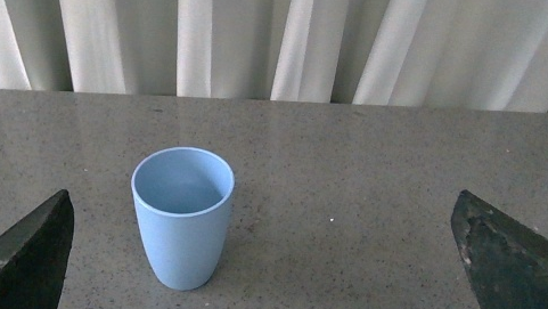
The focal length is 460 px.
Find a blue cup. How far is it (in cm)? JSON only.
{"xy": [182, 217], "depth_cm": 30.9}
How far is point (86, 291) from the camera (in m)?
0.378
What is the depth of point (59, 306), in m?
0.365
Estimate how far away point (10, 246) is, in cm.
7.8
